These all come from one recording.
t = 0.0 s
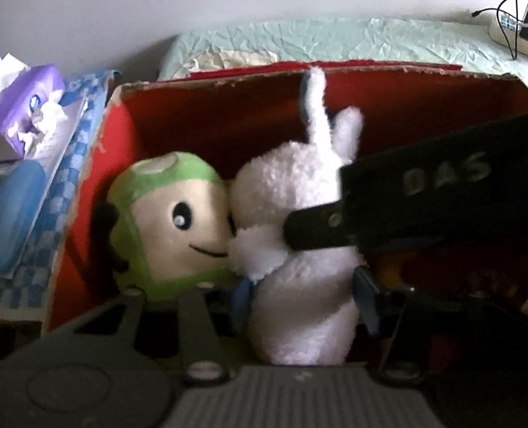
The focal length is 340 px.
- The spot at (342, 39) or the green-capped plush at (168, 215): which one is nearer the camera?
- The green-capped plush at (168, 215).
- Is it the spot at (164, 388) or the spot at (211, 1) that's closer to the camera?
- the spot at (164, 388)
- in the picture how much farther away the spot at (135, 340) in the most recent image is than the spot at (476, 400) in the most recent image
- I'd say 0.030 meters.
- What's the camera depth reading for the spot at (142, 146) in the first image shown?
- I'd say 0.223 meters.
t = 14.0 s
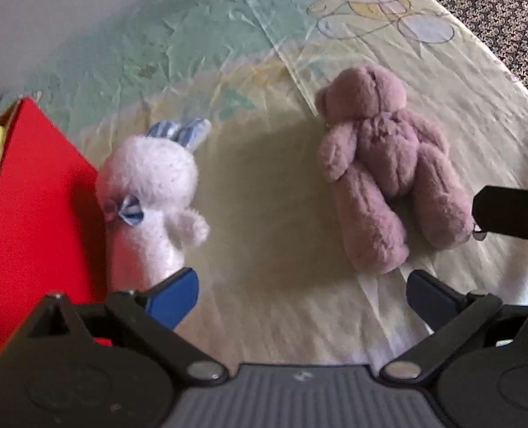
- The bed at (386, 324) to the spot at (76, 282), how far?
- It's about 0.217 meters.
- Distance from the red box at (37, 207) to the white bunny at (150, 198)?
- Straight line: 0.086 meters.
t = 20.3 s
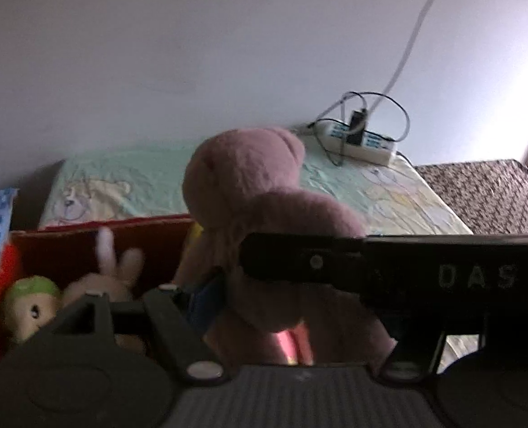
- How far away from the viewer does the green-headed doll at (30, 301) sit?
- It's roughly 0.250 meters from the lens.
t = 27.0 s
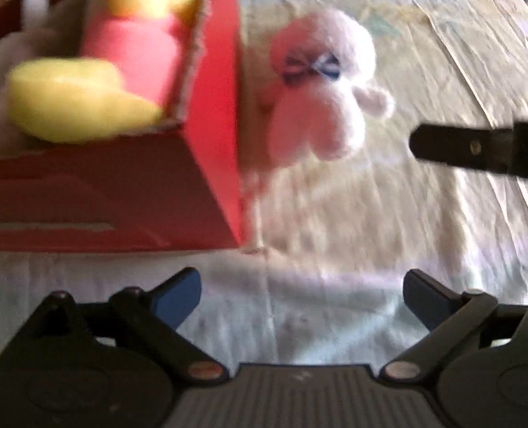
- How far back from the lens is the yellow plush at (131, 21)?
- I'd estimate 0.117 meters.
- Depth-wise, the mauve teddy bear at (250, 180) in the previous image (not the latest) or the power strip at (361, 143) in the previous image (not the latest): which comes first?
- The mauve teddy bear.
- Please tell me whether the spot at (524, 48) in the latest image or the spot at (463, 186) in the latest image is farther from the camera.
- The spot at (524, 48) in the latest image, it's more distant.
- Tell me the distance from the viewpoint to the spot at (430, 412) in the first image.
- That's 0.046 meters.
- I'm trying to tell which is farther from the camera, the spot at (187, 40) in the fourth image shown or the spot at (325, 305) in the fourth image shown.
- Looks like the spot at (325, 305) in the fourth image shown.
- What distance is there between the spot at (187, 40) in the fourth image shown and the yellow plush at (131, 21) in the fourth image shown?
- Roughly 0.027 meters in a straight line.
